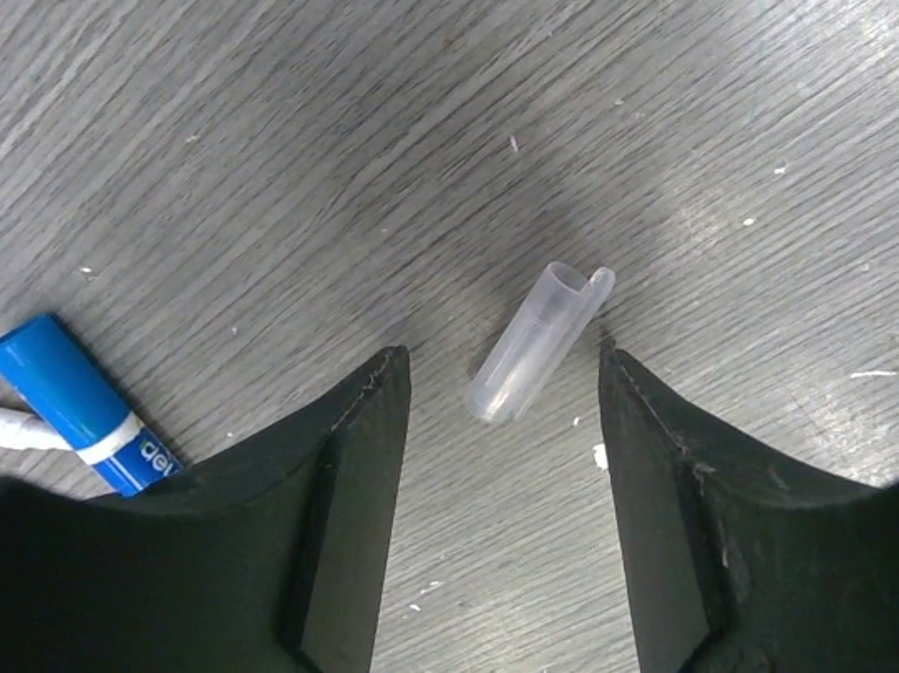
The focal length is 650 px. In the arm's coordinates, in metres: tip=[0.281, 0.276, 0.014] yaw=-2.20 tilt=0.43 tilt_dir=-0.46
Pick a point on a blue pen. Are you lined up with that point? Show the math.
Blue pen: at (40, 358)
Where the gripper would land: (499, 358)
Offset right in the image ≈ -0.103 m
Offset up in the image ≈ 0.003 m
Image right, in the arm's axes = (cos(yaw), sin(yaw)) = (cos(-2.20), sin(-2.20)) = (-0.589, -0.808)
Image up, in the arm's axes = (-sin(yaw), cos(yaw)) = (0.808, -0.589)
Move = offset right * image right + offset up * image up = -0.103 * (-0.589, -0.808) + 0.003 * (0.808, -0.589) = (0.063, 0.081) m
New position = tip + move = (0.281, 0.276) + (0.063, 0.081) = (0.344, 0.357) m
Length of the move = sqrt(0.063^2 + 0.081^2) = 0.103 m
Lined up (within 0.02 m)? 0.103 >= 0.02, so no
